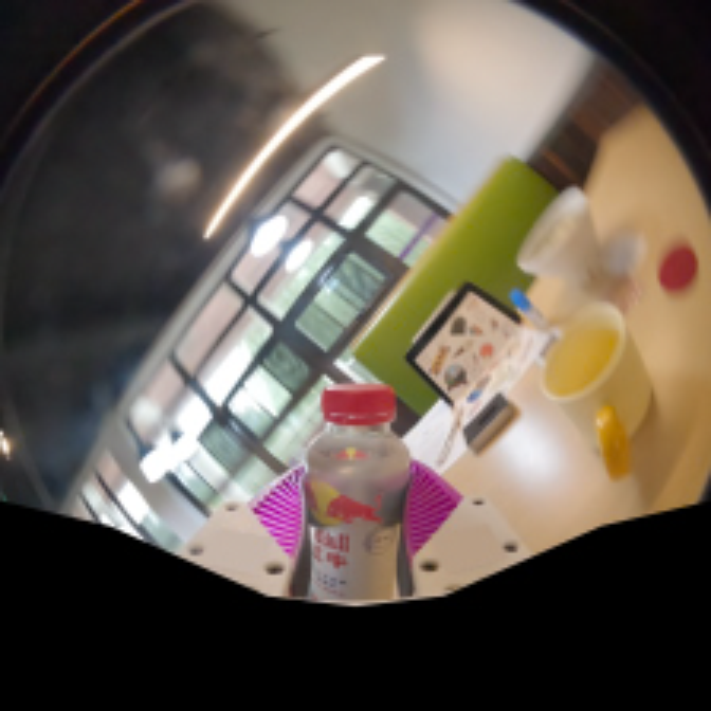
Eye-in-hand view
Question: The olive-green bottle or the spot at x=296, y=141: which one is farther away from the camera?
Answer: not visible

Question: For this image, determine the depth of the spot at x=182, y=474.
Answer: 9.7ft

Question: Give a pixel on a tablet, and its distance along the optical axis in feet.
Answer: x=477, y=334, 1.9ft

